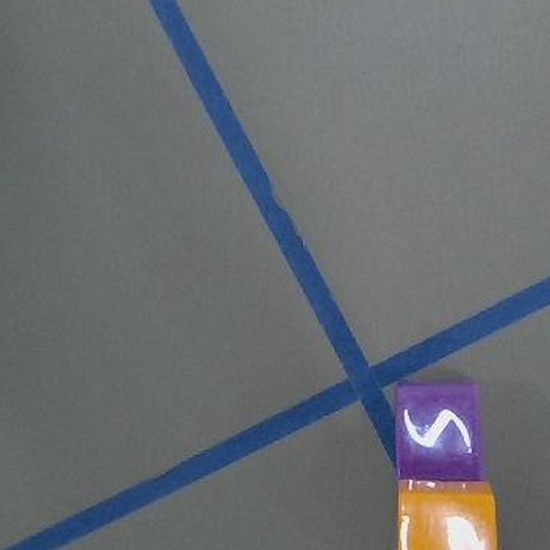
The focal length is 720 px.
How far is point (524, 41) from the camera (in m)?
0.28
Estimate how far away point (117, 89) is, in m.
0.31
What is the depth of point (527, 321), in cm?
28.5
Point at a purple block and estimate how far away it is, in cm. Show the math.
Position in the image: (438, 435)
Opposite edges: (395, 432), (480, 430)
Span in the image = sqrt((480 - 395)^2 + (432 - 430)^2) = 85 px
Actual span ≈ 3.1 cm
Distance = focal length * actual span / span in the image = 720 * 3.1 / 85 = 26.3 cm
